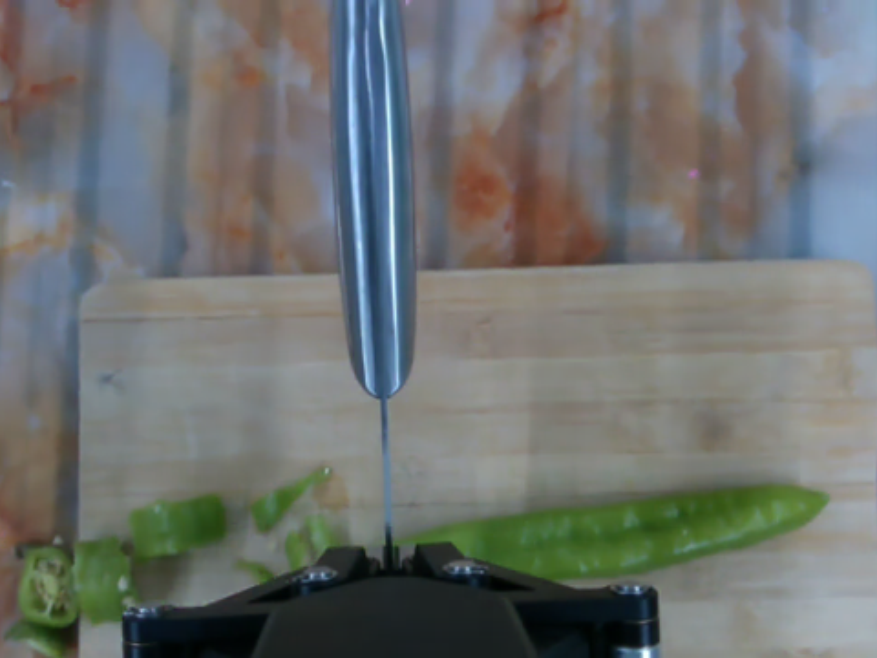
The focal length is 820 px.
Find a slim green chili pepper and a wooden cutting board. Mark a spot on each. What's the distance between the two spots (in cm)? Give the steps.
Slim green chili pepper: at (178, 527), depth ≈ 33.7 cm
Wooden cutting board: at (629, 381), depth ≈ 34.8 cm
Gap across the image ≈ 19.6 cm
Depth gap = 34.8 - 33.7 = 1.1 cm
Straight-line distance = √(gap across the image² + depth gap²) = √(19.6² + 1.1²) = 19.6 cm
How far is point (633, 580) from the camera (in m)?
0.337
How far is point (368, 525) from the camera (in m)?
0.347
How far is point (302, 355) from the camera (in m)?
0.355
